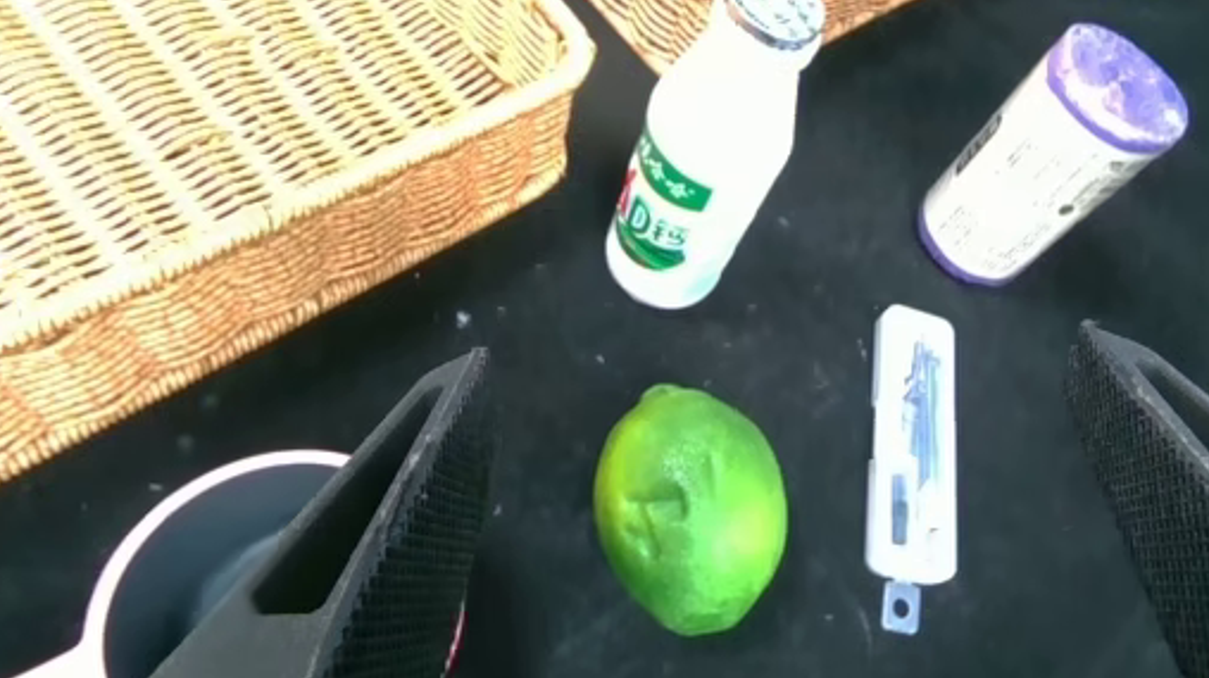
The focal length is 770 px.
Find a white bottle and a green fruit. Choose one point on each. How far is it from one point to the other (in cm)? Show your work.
White bottle: at (717, 139), depth: about 24.6 cm
Green fruit: at (691, 503), depth: about 24.1 cm
Difference in the image plane: about 11.6 cm
Depth difference = 24.6 - 24.1 = 0.5 cm
Distance = sqrt(difference in the image plane^2 + depth difference^2) = sqrt(11.6^2 + 0.5^2) = 11.6 cm
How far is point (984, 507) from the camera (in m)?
0.346
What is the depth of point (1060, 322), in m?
0.409
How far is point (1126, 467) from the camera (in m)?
0.105
